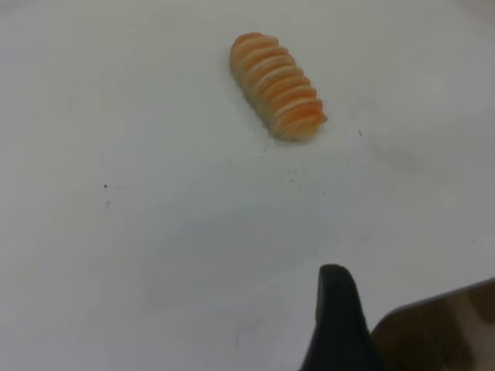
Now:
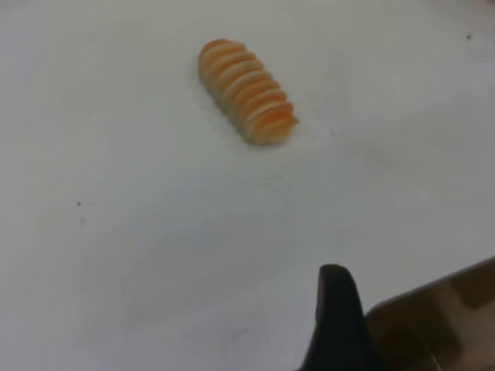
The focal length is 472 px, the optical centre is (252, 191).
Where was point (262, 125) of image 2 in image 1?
[290, 121]
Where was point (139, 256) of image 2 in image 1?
[160, 244]
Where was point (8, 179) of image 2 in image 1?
[37, 159]
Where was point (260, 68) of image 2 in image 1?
[291, 63]
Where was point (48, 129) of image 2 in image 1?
[79, 112]
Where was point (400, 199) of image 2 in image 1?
[425, 205]
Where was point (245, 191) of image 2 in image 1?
[268, 186]
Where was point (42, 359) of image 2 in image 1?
[59, 336]
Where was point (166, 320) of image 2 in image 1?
[183, 308]
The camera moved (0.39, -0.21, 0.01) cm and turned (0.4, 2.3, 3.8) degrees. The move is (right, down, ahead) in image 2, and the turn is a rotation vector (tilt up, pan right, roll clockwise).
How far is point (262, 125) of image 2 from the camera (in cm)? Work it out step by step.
Same point in image 1: (290, 121)
Lens distortion: small
With the camera's turn undone = (290, 121) rotated by (-0.4, -2.3, -3.8) degrees = (266, 123)
Disparity in x = 266 - 262 = 4 px, too small to triangulate
Depth by eye ~ 47.3 cm
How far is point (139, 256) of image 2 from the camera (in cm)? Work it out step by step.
Same point in image 1: (160, 244)
Lens distortion: small
With the camera's turn undone = (160, 244) rotated by (-0.4, -2.3, -3.8) degrees = (144, 254)
Disparity in x = 144 - 139 = 5 px, too small to triangulate
Depth by eye ~ 45.1 cm
